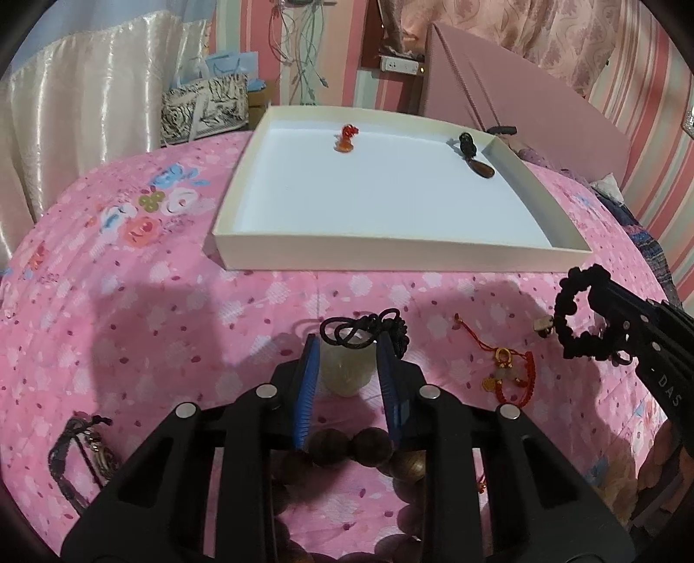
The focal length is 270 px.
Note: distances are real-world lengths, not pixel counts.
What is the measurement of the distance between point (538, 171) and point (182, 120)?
0.74m

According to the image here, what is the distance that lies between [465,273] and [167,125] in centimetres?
69.1

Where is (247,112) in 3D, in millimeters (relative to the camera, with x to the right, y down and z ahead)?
(-262, -434, 580)

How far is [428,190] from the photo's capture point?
0.25 meters

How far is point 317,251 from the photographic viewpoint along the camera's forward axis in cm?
15.7

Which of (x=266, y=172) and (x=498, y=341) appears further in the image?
(x=266, y=172)

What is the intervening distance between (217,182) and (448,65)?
3.197ft

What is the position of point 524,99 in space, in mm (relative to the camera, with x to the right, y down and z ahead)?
(795, -792, 803)

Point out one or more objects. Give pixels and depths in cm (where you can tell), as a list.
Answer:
- red-cord gold charm (505,372)
- dark bracelet (82,451)
- black knotted cord (369,331)
- red pendant (345,142): 27.7 cm
- patterned bag (203,106): 46.4 cm
- white tray (433,249): 16.3 cm

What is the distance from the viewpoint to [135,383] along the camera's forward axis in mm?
107

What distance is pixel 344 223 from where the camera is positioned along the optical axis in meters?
0.20

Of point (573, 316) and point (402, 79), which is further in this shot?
point (402, 79)

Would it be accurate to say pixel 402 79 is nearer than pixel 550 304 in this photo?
No

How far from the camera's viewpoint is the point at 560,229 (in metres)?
0.23

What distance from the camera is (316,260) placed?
0.16 meters

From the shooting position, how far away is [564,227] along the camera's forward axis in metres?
0.22

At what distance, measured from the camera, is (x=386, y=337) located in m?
0.11
